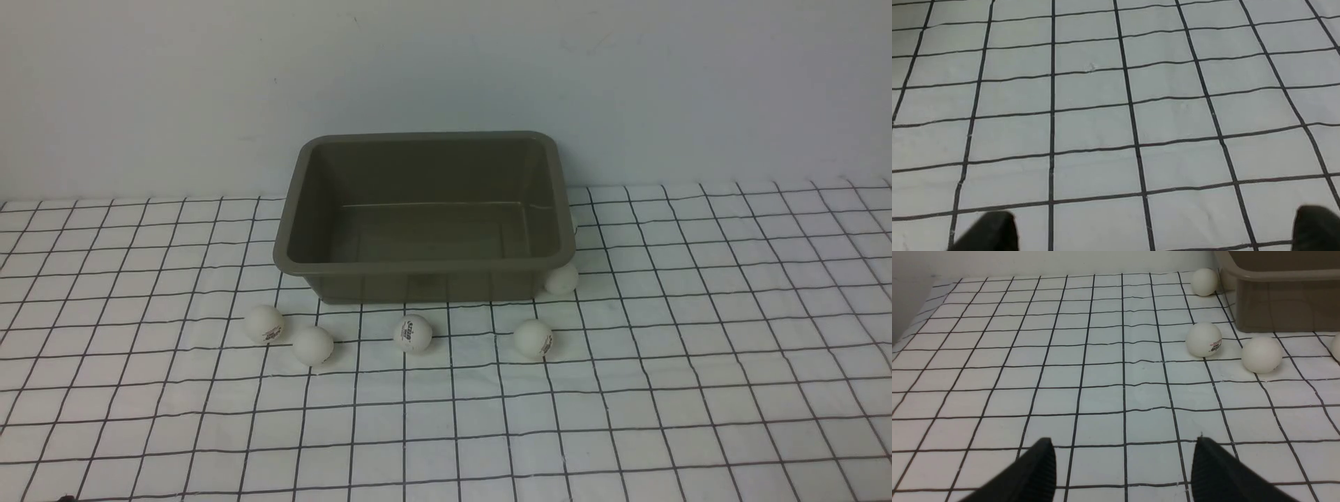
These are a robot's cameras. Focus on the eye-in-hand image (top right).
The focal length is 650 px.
**Question:** is point (989, 6) closer than 40 inches to the camera
**Answer:** Yes.

**Question:** Along the viewing direction, how far away is point (1025, 181) (inches)?
**Answer:** 13.7 inches.

**Question:** Can you see whether point (950, 27) or point (1271, 186) is farther from the camera?
**Answer:** Point (950, 27).

